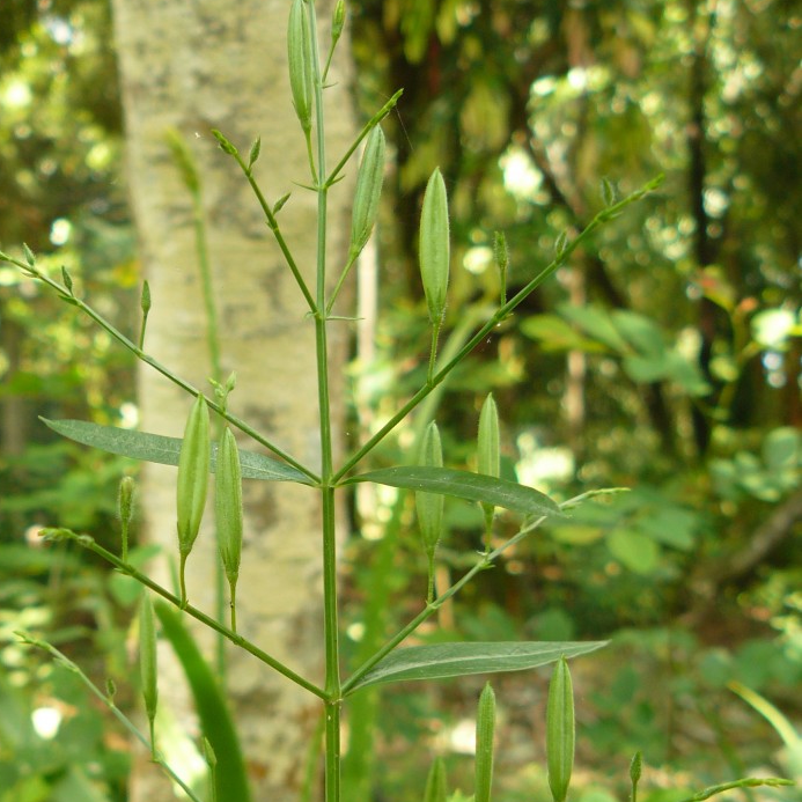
Operator: Taking depth into account, what's the distance between the seed pod at 192,483 and the green plant stem at 142,354?
(1) 0.7 inches
(2) 1.5 inches
Robot: 1
Operator: Please tell me the depth of the green plant stem at 142,354 as seen from the camera.
(1) 1.3 inches
(2) 3.7 inches
(3) 2.2 inches
(4) 6.2 inches
Robot: 4
Operator: Guess how far the seed pod at 192,483 is from the lens.
(1) 5.9 inches
(2) 12.0 inches
Robot: 1
